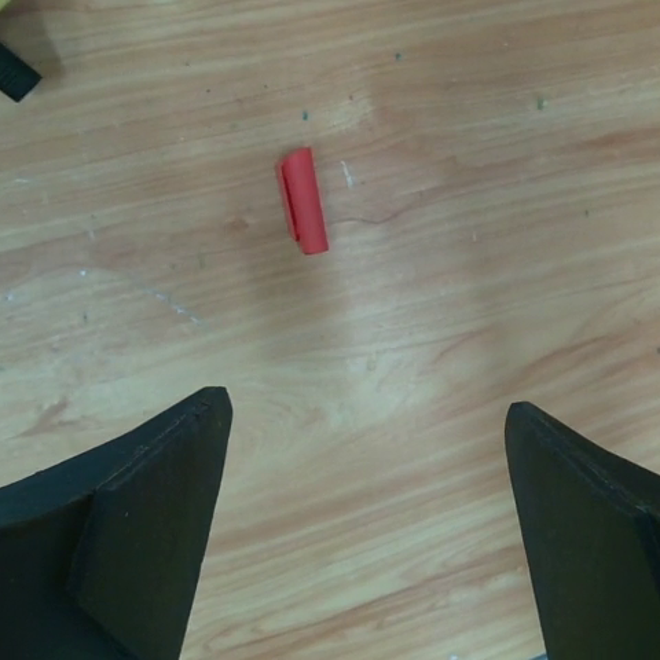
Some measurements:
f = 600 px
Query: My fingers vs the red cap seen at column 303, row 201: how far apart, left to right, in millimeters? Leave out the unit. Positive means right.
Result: -28
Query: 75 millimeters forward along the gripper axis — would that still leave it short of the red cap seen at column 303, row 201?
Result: yes
